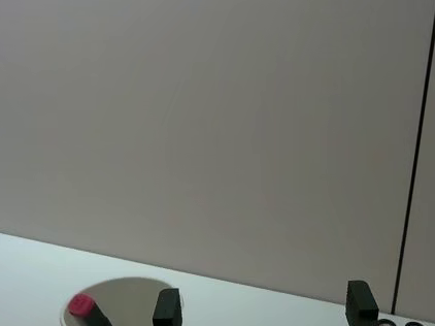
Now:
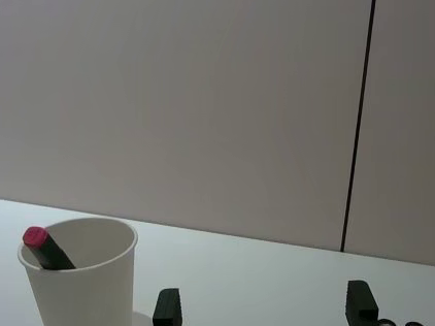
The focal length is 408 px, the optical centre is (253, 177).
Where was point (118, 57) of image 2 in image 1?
[163, 106]
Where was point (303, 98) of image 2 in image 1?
[352, 152]
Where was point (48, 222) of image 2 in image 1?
[86, 268]
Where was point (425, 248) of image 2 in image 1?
out of view
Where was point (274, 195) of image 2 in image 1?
[319, 250]
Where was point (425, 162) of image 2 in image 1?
out of view
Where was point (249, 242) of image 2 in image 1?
[291, 300]
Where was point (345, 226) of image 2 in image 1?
[395, 286]
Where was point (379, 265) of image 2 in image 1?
out of view
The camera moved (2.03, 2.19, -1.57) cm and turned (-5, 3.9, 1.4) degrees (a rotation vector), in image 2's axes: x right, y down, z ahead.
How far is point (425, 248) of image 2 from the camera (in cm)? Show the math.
In image 1: out of view, so can't triangulate
Depth ≈ 51.0 cm
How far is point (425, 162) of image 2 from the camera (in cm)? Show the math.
In image 1: out of view, so can't triangulate
Depth ≈ 47.0 cm
